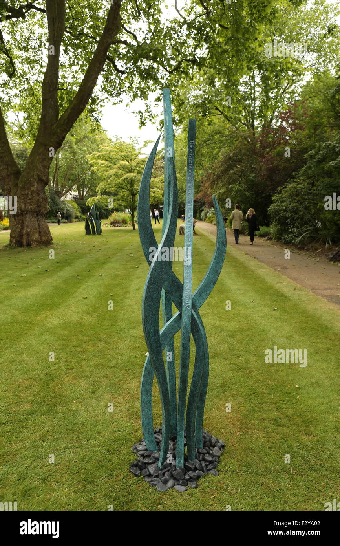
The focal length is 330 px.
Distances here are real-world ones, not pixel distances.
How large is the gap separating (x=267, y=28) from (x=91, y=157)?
13315mm

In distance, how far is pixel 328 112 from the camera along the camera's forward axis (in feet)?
41.2

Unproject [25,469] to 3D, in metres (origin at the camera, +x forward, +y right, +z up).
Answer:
(2.94, -1.29, -1.75)

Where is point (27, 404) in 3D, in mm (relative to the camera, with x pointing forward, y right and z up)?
(3871, -1670, -1537)

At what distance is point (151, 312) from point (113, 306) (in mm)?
4931

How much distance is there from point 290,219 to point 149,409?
14192mm

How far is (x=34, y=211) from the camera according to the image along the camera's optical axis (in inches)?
583

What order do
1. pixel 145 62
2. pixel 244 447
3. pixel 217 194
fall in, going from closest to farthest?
pixel 244 447
pixel 145 62
pixel 217 194

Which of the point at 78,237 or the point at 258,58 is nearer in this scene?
the point at 258,58

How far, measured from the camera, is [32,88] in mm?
18281

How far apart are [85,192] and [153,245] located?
200 ft

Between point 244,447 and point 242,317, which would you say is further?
point 242,317

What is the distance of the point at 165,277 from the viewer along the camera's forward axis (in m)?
2.64

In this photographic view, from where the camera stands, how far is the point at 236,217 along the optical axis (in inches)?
632

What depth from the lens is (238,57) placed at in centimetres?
1305

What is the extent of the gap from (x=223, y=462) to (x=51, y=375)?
8.49 feet

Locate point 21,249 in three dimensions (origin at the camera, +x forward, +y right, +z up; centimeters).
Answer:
(1450, -650, 102)

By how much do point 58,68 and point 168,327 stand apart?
1550 centimetres

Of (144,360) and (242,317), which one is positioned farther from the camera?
(242,317)

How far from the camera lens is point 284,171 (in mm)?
17031

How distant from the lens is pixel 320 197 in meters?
13.4

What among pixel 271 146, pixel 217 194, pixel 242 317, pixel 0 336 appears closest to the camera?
pixel 0 336

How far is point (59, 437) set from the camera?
3344mm
